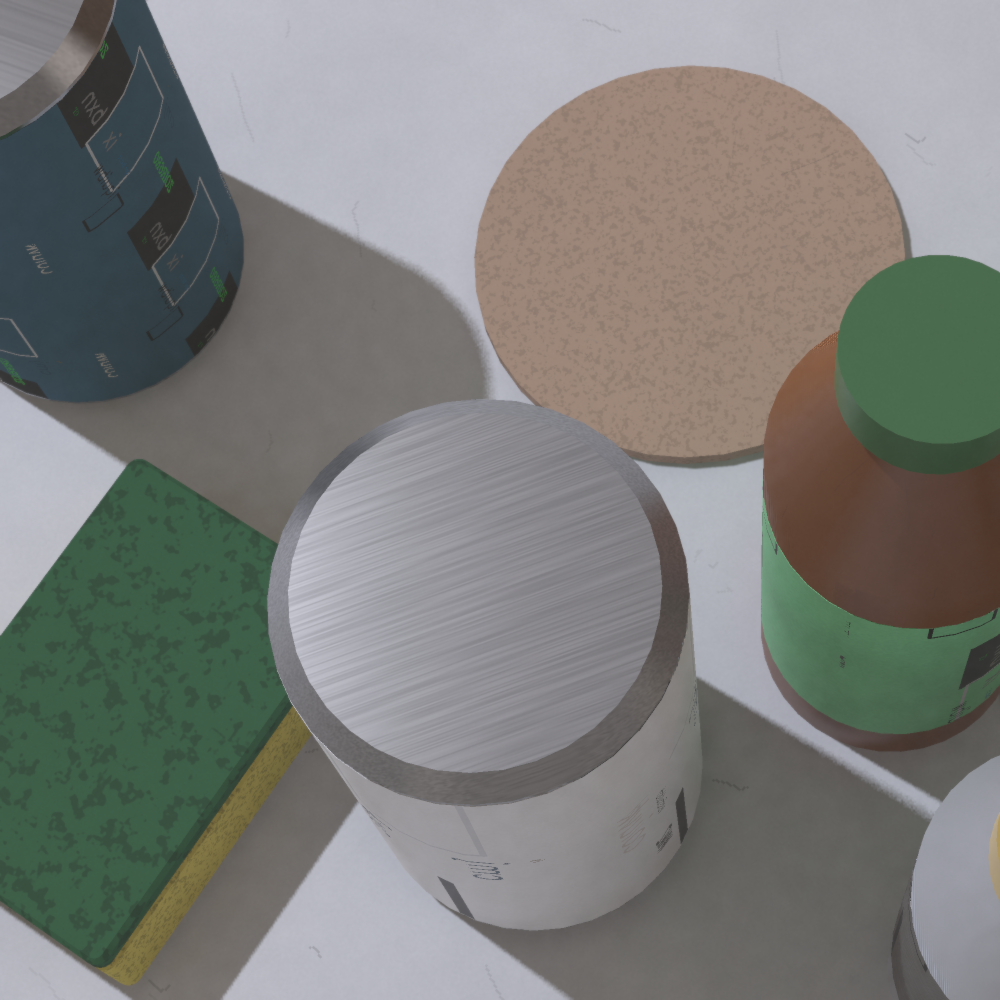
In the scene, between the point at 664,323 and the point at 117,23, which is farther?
the point at 664,323

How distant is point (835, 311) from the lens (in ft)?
1.702

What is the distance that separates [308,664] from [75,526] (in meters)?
0.156

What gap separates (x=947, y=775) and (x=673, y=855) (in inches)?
2.23

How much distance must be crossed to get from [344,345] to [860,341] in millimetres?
188

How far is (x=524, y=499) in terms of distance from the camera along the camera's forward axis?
38.6cm

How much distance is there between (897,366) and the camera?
1.189 feet

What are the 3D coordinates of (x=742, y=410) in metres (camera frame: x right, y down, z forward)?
(0.050, -0.019, 0.513)

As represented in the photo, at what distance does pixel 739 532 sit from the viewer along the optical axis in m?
0.509

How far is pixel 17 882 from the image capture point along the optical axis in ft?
1.537

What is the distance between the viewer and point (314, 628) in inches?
15.04

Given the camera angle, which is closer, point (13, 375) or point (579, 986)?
point (579, 986)

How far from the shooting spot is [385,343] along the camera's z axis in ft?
1.740

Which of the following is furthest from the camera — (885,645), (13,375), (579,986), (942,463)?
(13,375)

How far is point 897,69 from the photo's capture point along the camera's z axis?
54.1cm

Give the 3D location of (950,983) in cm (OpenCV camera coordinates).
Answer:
(7.1, 7.6, 39.2)

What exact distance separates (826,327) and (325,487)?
16.3cm
